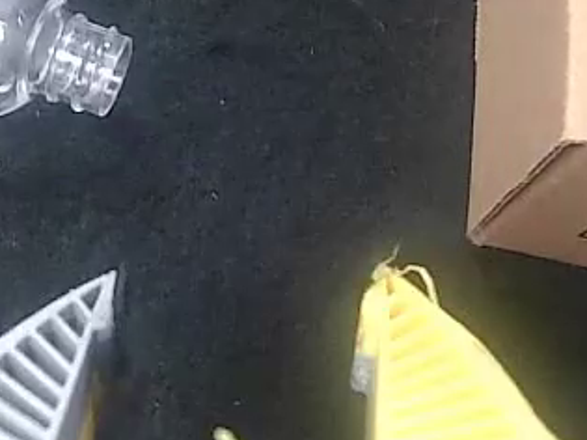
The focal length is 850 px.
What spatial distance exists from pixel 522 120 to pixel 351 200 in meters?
0.044

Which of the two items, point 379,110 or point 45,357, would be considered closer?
point 45,357

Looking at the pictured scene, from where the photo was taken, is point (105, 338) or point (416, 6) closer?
point (105, 338)

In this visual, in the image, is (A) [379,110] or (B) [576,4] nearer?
(B) [576,4]

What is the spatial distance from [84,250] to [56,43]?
1.82 inches

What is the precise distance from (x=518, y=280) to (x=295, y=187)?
2.23 inches

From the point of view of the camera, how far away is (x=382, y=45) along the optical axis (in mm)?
226

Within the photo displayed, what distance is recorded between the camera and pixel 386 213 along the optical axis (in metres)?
0.207

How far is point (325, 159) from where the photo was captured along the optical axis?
0.209 meters

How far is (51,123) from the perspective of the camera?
0.197 metres

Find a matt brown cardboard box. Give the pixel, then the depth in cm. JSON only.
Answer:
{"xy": [550, 21], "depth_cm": 18.3}

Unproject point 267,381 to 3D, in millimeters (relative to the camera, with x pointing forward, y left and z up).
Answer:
(185, 6, -35)

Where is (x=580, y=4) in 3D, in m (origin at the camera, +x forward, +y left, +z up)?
(0.175, -0.057, 0.043)

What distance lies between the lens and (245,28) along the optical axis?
0.220m

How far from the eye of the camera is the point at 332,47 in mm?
223

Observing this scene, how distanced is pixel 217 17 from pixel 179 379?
9.5 centimetres

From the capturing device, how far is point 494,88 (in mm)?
209

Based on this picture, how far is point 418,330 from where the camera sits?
4.63 inches
